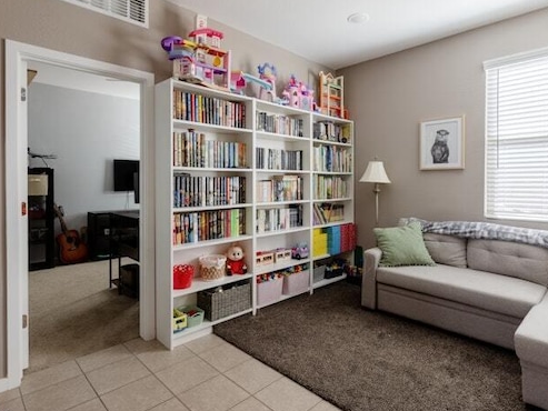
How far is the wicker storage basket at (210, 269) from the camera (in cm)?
277.9
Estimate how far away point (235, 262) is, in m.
2.984
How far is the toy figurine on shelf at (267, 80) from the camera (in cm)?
317.4
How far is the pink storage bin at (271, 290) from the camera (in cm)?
312.3
